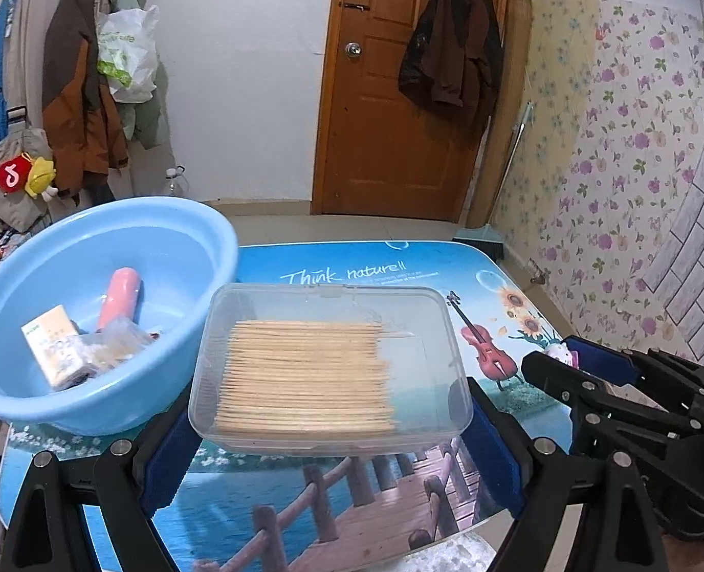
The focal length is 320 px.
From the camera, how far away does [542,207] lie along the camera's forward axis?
4.134ft

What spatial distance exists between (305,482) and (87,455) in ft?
0.55

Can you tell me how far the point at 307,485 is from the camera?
0.566ft

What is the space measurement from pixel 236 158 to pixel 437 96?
39.26 inches

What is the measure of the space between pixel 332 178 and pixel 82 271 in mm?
1441

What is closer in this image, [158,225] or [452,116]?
[158,225]

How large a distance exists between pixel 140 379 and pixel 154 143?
1359mm

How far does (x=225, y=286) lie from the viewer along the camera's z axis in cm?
11.3

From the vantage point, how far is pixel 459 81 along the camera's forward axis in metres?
1.13

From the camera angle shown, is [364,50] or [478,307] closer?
[478,307]

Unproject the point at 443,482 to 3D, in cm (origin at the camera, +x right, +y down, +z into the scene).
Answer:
(6.6, 13.6, 18.3)

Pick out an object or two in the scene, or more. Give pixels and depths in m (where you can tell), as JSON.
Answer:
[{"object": "blue basin", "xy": [26, 397]}, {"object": "clear box", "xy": [331, 366]}, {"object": "small carton", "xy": [55, 343]}, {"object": "pink tube", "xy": [121, 297], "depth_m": 0.240}, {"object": "crinkled packet", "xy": [121, 343], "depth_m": 0.185}]

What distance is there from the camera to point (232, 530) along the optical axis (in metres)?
0.14

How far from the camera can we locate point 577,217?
1.06m

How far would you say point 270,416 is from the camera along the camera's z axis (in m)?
0.09

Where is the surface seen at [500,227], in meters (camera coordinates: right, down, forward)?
(0.817, -0.320, 1.581)

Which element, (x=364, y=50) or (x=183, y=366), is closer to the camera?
(x=183, y=366)

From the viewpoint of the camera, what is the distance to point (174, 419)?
0.08 meters
